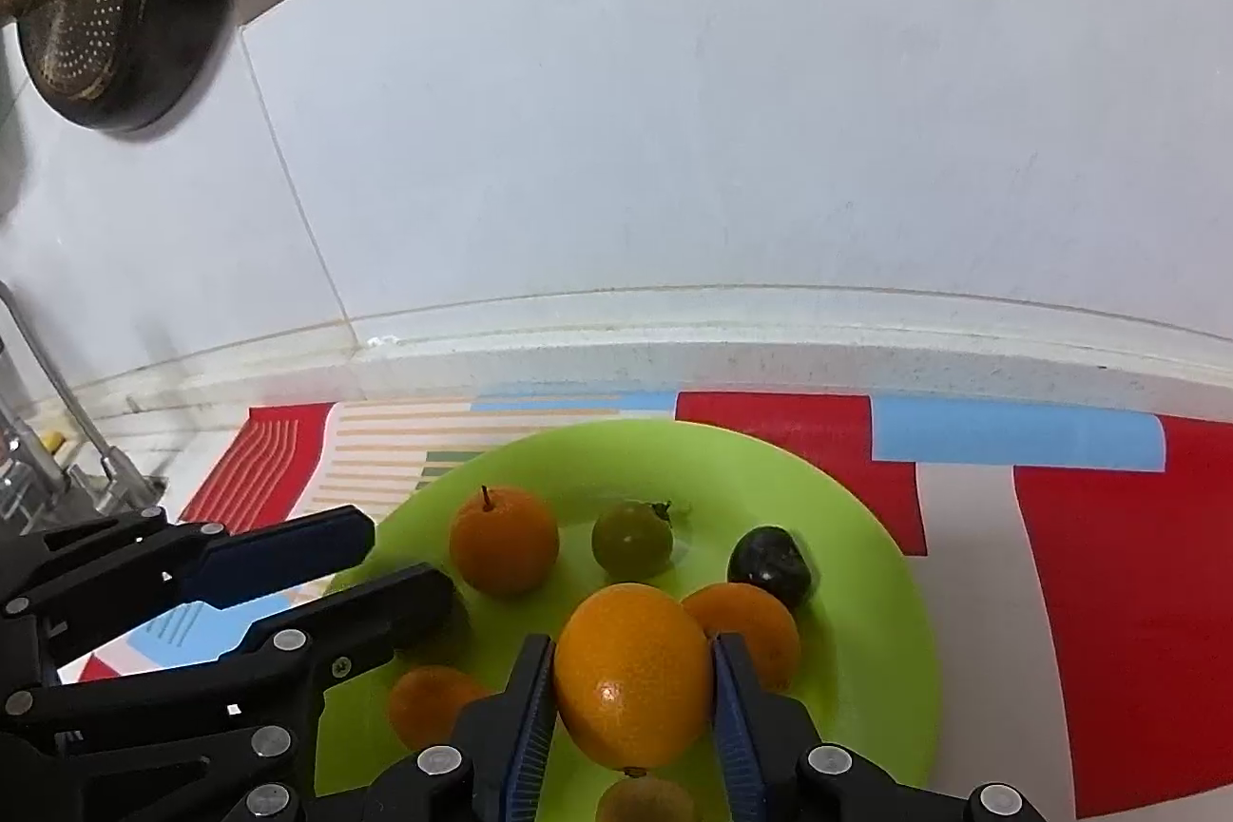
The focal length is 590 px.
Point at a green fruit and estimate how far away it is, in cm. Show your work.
Position in the image: (631, 540)
Edges: (590, 540), (674, 543)
Size in the image = √((674 − 590)² + (543 − 540)²) = 84 px
True size ≈ 2.9 cm
Distance = focal length × true size ÷ size in the image = 590 × 2.9 ÷ 84 = 20.4 cm
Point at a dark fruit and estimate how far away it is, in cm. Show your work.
Position in the image: (772, 566)
Edges: (736, 545), (813, 584)
Size in the image = √((813 − 736)² + (584 − 545)²) = 86 px
True size ≈ 2.7 cm
Distance = focal length × true size ÷ size in the image = 590 × 2.7 ÷ 86 = 18.5 cm
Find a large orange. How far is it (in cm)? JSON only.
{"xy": [634, 676], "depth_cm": 10.0}
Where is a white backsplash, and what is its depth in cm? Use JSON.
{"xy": [720, 172], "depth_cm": 20.2}
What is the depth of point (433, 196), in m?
0.231
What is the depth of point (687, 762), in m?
0.157
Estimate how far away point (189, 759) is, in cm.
6.9
